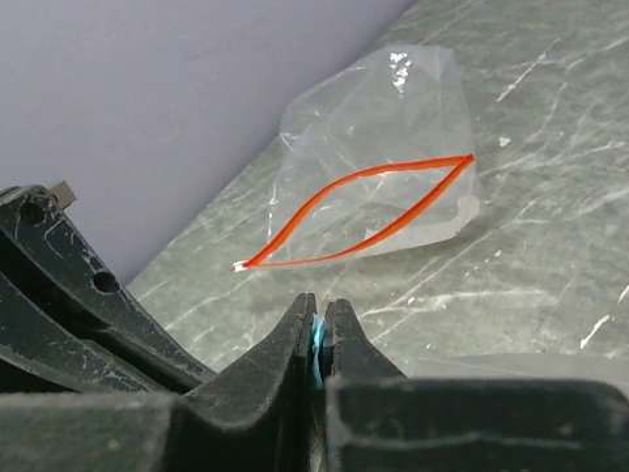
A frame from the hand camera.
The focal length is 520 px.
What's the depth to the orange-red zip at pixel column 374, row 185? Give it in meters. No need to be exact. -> It's about 0.48 m away.
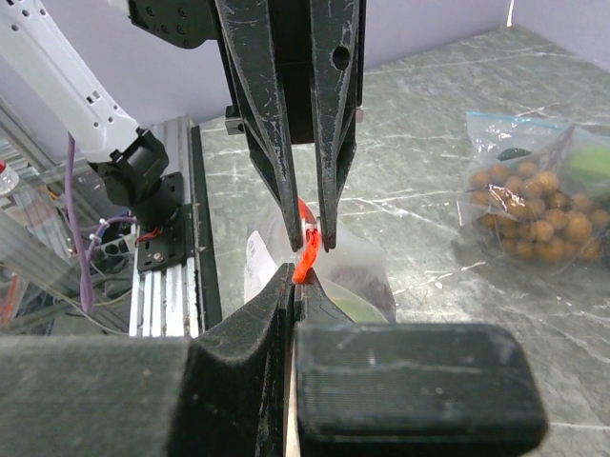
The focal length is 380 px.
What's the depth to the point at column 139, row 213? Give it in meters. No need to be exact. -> It's about 0.53 m away.
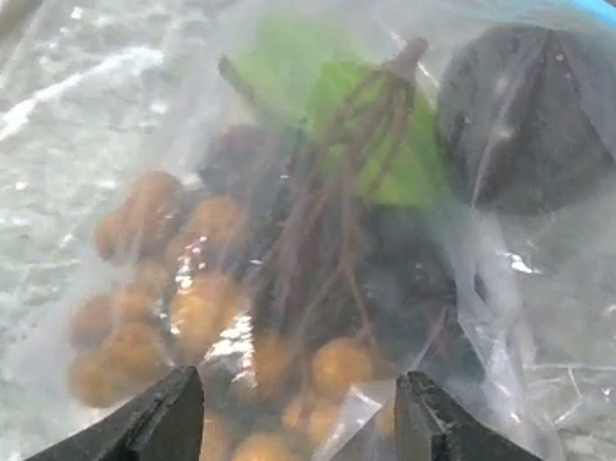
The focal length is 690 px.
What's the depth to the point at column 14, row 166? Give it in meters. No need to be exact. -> It's about 0.37 m away.
